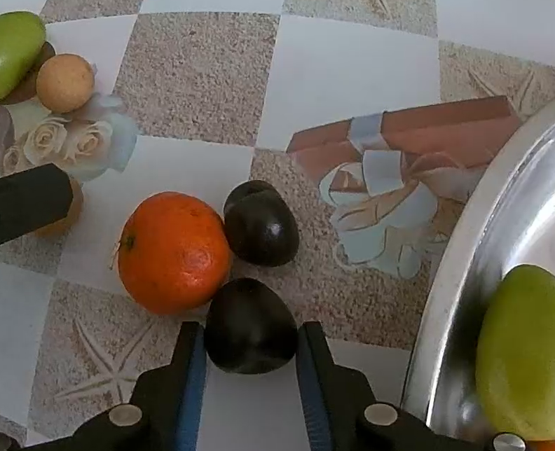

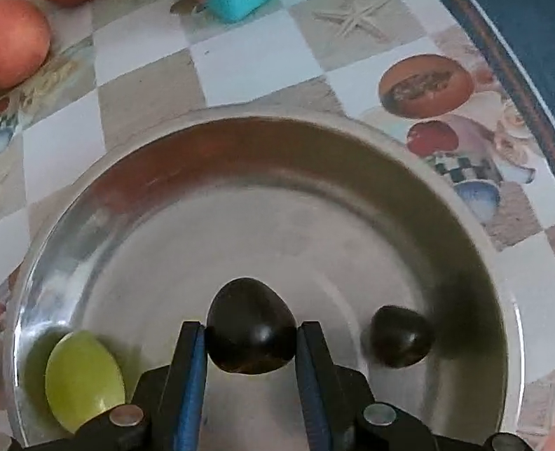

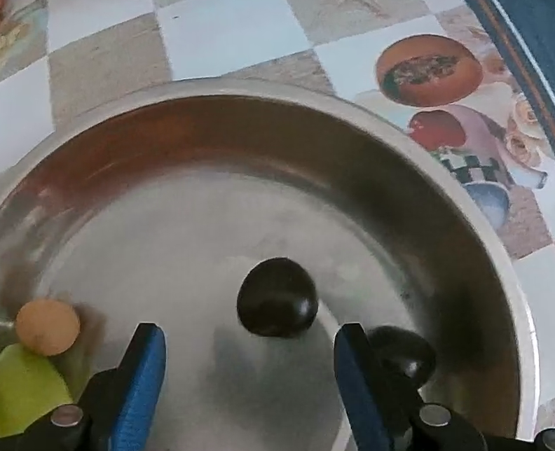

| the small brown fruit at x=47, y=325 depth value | 14.9 cm. |
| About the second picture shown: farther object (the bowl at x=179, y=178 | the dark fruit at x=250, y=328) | The bowl. |
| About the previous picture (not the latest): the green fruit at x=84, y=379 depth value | 16.8 cm. |
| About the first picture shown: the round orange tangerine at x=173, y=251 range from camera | 11.3 cm. |
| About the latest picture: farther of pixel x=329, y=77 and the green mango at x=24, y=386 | Pixel x=329, y=77. |
